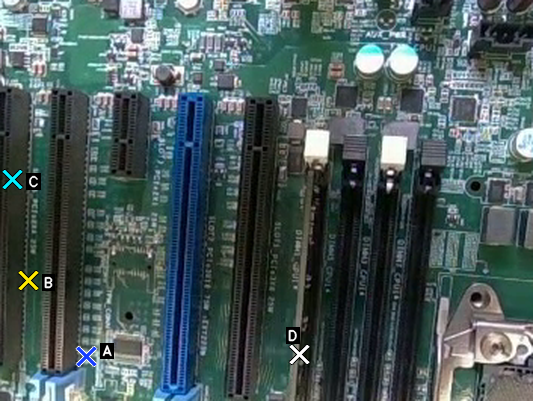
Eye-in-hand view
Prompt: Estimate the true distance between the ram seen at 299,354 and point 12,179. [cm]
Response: 10.7 centimetres

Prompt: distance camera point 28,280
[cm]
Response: 19.3 centimetres

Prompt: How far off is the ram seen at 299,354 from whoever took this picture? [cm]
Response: 17.7 centimetres

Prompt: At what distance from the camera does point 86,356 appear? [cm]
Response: 19.1 centimetres

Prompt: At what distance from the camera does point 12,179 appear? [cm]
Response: 19.0 centimetres

